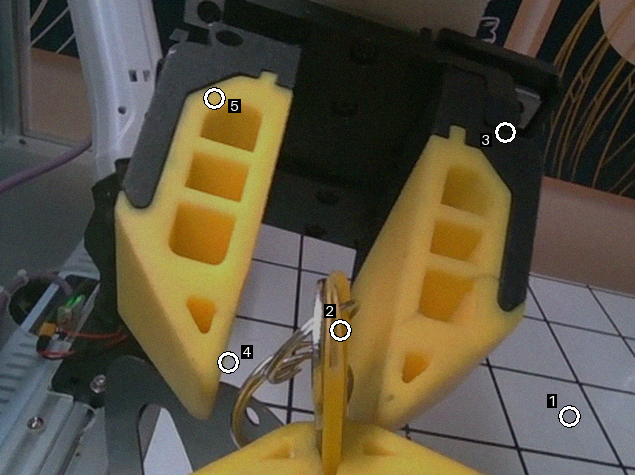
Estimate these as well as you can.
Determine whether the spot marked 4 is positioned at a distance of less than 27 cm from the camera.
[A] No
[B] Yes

[A]

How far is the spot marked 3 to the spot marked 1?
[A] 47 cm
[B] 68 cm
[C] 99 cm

[A]

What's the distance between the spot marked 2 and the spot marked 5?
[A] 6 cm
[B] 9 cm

[A]

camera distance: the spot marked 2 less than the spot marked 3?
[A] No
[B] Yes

[B]

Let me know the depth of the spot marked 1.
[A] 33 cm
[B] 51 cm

[B]

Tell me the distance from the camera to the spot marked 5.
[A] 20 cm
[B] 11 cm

[B]

